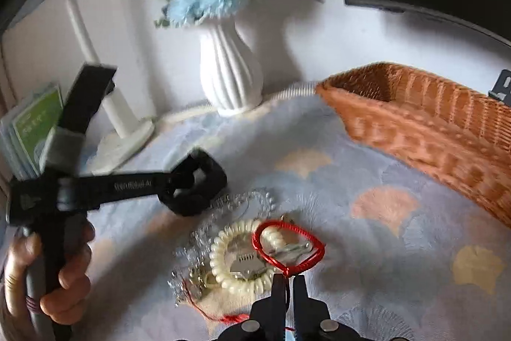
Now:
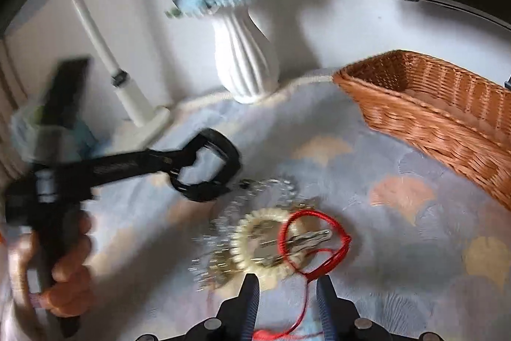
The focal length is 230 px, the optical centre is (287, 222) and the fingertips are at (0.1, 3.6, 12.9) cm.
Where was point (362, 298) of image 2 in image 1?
[346, 312]
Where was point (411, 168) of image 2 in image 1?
[395, 179]
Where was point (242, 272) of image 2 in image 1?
[219, 286]
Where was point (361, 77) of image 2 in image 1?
[343, 88]
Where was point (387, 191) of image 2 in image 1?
[370, 203]
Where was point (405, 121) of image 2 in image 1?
[388, 131]
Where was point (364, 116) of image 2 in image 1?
[346, 128]
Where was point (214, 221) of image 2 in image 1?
[193, 234]
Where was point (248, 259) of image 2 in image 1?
[225, 272]
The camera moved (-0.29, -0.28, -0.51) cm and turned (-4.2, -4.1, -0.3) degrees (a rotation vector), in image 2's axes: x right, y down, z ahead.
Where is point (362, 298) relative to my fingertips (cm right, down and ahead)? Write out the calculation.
Match in image 1: (346, 312)
Lens distortion: small
Without the rotation = (346, 312) rotated by (4.2, 4.1, 0.3) degrees = (362, 295)
Disparity in y = 295 - 298 = -3 px, too small to triangulate
Estimated depth ~ 13.1 cm
Right of the camera ~ 4.6 cm
Down from the camera ~ 4.7 cm
Offset = (right, down, depth) - fingertips = (4.6, 4.7, 13.1) - (0.1, 3.6, 12.9) = (4.5, 1.1, 0.2) cm
Between the fingers? maybe
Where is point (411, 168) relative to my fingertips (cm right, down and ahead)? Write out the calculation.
Match in image 1: (395, 179)
Lens distortion: too large to triangulate
Estimated depth ~ 18.3 cm
Right of the camera ~ 11.3 cm
Down from the camera ~ -4.9 cm
Offset = (right, down, depth) - fingertips = (11.3, -4.9, 18.3) - (0.1, 3.6, 12.9) = (11.2, -8.5, 5.4) cm
Between the fingers? no
